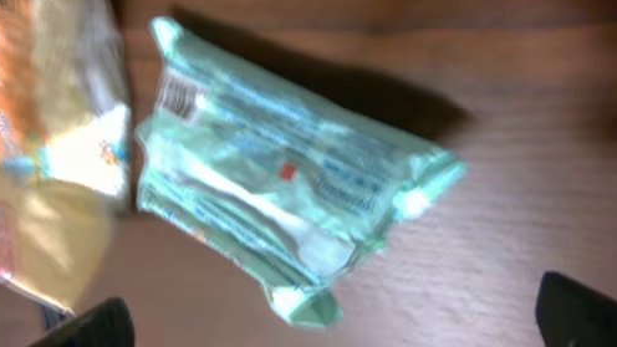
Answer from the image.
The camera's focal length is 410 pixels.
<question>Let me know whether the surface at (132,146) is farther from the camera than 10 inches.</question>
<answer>No.</answer>
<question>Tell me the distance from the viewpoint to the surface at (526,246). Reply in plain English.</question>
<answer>Depth: 5.4 inches.</answer>
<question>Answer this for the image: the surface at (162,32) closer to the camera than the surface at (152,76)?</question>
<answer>Yes.</answer>
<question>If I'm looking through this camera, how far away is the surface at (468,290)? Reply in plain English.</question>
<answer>About 6.0 inches from the camera.</answer>
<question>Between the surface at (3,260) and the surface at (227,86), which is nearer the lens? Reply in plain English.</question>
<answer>The surface at (227,86), by the look of it.</answer>
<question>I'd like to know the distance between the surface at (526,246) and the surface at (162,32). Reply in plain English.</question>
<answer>It's about 6.2 inches.</answer>
